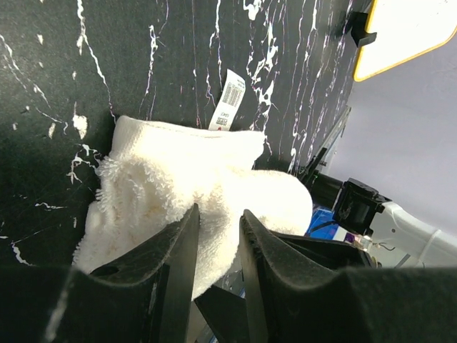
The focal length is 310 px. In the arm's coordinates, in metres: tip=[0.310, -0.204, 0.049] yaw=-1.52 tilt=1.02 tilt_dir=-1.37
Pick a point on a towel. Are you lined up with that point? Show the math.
Towel: pixel (173, 166)
Going straight down, the gripper lands at: (215, 213)
Gap right in the image ~ -0.008 m
Gap up in the image ~ 0.028 m
Image right, in the arm's axes = (cos(yaw), sin(yaw)) = (cos(-1.52), sin(-1.52)) = (0.051, -0.999)
Image up, in the arm's axes = (-sin(yaw), cos(yaw)) = (0.999, 0.051)
Move = gap right * image right + gap up * image up = -0.008 * (0.051, -0.999) + 0.028 * (0.999, 0.051) = (0.028, 0.009) m
Target = tip + move = (0.310, -0.204) + (0.028, 0.009) = (0.338, -0.195) m
Distance to move = sqrt(0.028**2 + 0.009**2) = 0.029 m
Lined up (within 0.02 m)? 0.029 >= 0.02, so no
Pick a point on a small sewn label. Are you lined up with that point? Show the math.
Small sewn label: pixel (233, 93)
Going straight down, the gripper lands at: (215, 213)
Gap right in the image ~ 0.080 m
Gap up in the image ~ 0.017 m
Image right, in the arm's axes = (cos(yaw), sin(yaw)) = (cos(-1.52), sin(-1.52)) = (0.051, -0.999)
Image up, in the arm's axes = (-sin(yaw), cos(yaw)) = (0.999, 0.051)
Move = gap right * image right + gap up * image up = 0.080 * (0.051, -0.999) + 0.017 * (0.999, 0.051) = (0.021, -0.079) m
Target = tip + move = (0.310, -0.204) + (0.021, -0.079) = (0.331, -0.283) m
Distance to move = sqrt(0.021**2 + (-0.079)**2) = 0.082 m
Lined up (within 0.02 m)? 0.082 >= 0.02, so no
